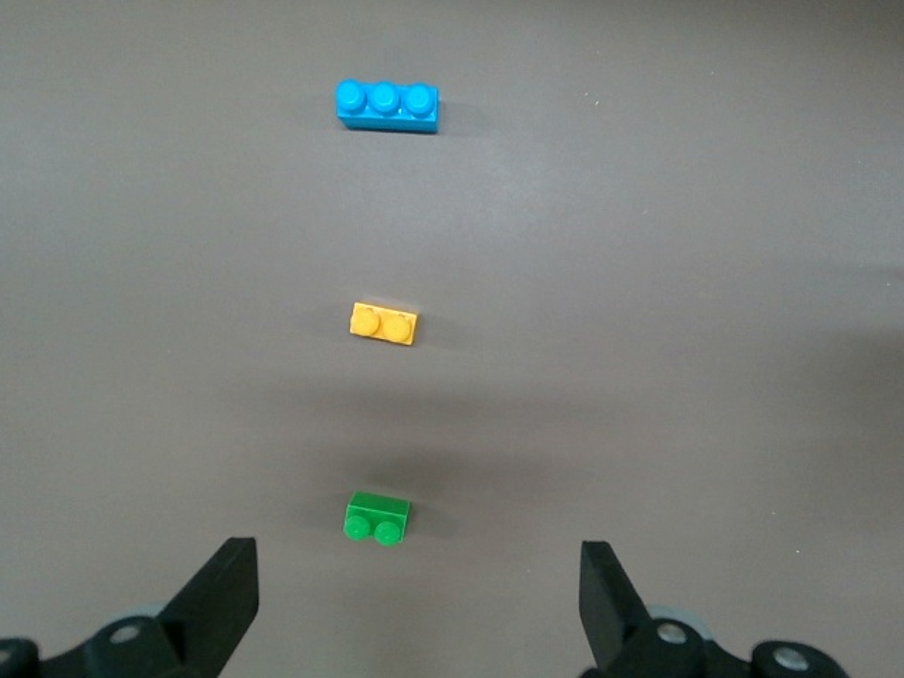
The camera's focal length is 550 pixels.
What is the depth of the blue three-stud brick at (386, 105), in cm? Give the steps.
Actual size ≈ 9.4 cm
Edge pixels: (337, 103), (438, 108)
Size in the image = sqrt((438 - 337)^2 + (108 - 103)^2) = 101 px
Distance from the camera = focal length * actual size / size in the image = 550 * 9.4 / 101 = 51.2 cm
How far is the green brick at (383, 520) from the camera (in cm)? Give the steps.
Actual size ≈ 6.1 cm
Edge pixels: (347, 514), (405, 525)
Size in the image = sqrt((405 - 347)^2 + (525 - 514)^2) = 59 px
Distance from the camera = focal length * actual size / size in the image = 550 * 6.1 / 59 = 56.9 cm
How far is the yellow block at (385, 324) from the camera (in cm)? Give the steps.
Actual size ≈ 6.2 cm
Edge pixels: (352, 317), (414, 330)
Size in the image = sqrt((414 - 352)^2 + (330 - 317)^2) = 63 px
Distance from the camera = focal length * actual size / size in the image = 550 * 6.2 / 63 = 54.1 cm
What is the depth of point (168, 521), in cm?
61.0
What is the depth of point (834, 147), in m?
0.547
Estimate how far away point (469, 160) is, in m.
0.553
